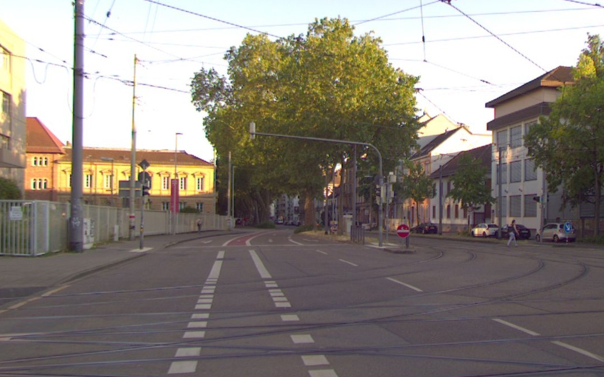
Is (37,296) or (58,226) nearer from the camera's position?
(37,296)

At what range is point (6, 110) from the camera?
70160 mm

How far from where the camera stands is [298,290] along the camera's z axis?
1258cm

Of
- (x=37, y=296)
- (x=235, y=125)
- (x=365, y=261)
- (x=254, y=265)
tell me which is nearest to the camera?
(x=37, y=296)

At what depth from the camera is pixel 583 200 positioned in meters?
52.8

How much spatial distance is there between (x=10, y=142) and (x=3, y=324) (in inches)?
2677

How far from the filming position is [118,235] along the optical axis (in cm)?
3759

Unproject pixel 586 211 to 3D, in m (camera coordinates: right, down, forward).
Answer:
(29.45, 2.26, 57.46)

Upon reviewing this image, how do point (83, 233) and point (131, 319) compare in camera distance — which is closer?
point (131, 319)

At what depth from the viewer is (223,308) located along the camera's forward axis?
1019 centimetres

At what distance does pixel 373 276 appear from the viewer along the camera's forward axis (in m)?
15.9

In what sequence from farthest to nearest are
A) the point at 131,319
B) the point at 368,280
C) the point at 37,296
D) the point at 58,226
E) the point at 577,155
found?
the point at 577,155, the point at 58,226, the point at 368,280, the point at 37,296, the point at 131,319

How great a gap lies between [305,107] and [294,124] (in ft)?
5.50

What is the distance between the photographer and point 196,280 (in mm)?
14938

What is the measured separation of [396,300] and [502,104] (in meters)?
60.6

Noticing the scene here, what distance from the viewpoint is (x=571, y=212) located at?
187 ft

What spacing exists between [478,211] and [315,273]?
60.5 meters

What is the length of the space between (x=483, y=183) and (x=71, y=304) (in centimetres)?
5870

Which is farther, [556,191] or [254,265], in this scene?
[556,191]

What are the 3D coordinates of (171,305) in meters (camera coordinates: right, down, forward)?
(-2.28, 2.00, 10.56)

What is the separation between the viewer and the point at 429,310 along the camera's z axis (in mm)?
9617

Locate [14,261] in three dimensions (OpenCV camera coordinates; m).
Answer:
(-9.85, 2.44, 21.33)

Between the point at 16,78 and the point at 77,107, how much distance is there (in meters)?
54.4
